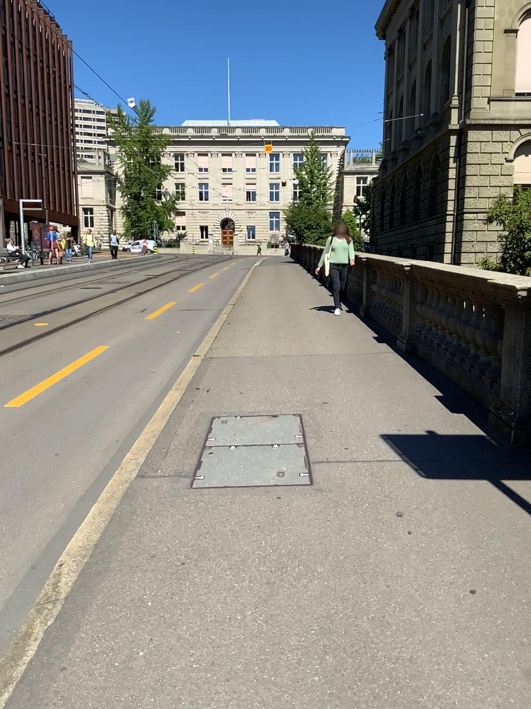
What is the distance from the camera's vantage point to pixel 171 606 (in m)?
2.29

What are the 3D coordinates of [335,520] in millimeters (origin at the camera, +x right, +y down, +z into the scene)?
(341, 843, 2949)

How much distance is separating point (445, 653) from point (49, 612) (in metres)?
1.48

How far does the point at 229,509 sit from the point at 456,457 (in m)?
1.58

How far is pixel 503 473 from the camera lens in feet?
11.4

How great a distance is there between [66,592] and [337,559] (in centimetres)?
115

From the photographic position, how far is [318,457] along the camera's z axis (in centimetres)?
381

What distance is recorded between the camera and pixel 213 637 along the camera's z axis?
211cm

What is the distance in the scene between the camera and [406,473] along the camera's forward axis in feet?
11.6

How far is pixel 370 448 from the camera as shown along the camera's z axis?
3.95 metres

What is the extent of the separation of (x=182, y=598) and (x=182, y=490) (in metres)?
1.05

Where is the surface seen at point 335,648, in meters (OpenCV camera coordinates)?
(0.23, 1.02, 2.03)

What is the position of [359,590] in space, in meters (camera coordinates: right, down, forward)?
(0.37, 0.95, 2.36)

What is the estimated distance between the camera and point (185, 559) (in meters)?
2.63

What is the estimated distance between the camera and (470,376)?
4.95 metres

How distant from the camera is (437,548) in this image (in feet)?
8.70
